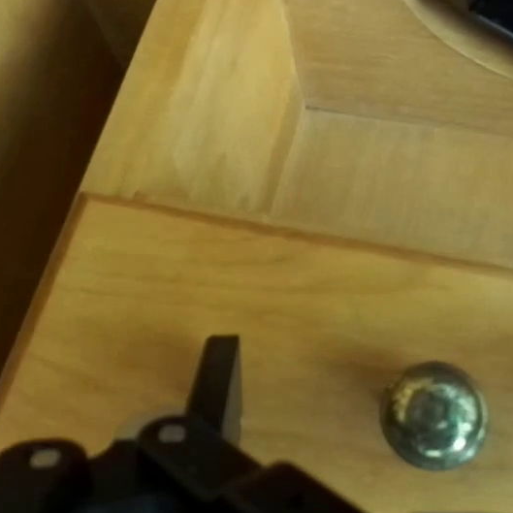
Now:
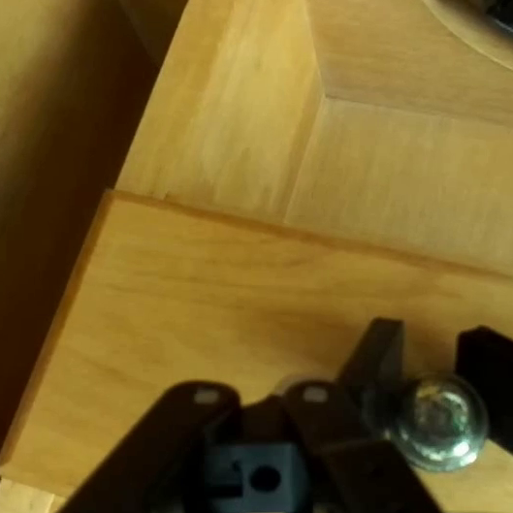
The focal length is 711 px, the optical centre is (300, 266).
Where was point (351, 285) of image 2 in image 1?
[338, 279]
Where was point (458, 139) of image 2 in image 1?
[442, 147]
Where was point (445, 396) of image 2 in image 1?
[441, 387]
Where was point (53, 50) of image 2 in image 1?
[20, 58]
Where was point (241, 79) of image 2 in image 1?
[217, 78]
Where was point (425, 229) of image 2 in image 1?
[411, 240]
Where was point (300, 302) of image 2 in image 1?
[282, 298]
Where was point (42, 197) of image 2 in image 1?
[8, 212]
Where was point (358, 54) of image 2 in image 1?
[338, 61]
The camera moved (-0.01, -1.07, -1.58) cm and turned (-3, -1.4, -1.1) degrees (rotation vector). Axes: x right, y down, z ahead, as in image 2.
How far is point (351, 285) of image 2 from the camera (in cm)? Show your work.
In image 1: (338, 279)
Lens distortion: small
Corrected for the turn = (338, 279) rotated by (3, 1.4, 1.1) degrees = (356, 243)
Parallax in y = 243 - 285 = -42 px
Pixels from centre = 243 - 266 = -23 px
Depth = (focal length * move down - pixels from centre * move ahead) / parallax = (711 * (-1.07) - (-23) * (-1.58)) / (-42) = (-760.77 - 36.34) / (-42) = -797.11 / (-42) = 19.0 cm
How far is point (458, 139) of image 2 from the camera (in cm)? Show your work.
In image 1: (442, 147)
Lens distortion: small
Corrected for the turn = (442, 147) rotated by (3, 1.4, 1.1) degrees = (464, 111)
Parallax in y = 111 - 139 = -28 px
Pixels from centre = 111 - 266 = -155 px
Depth = (focal length * move down - pixels from centre * move ahead) / parallax = (711 * (-1.07) - (-155) * (-1.58)) / (-28) = (-760.77 - 244.9) / (-28) = -1005.67 / (-28) = 35.9 cm
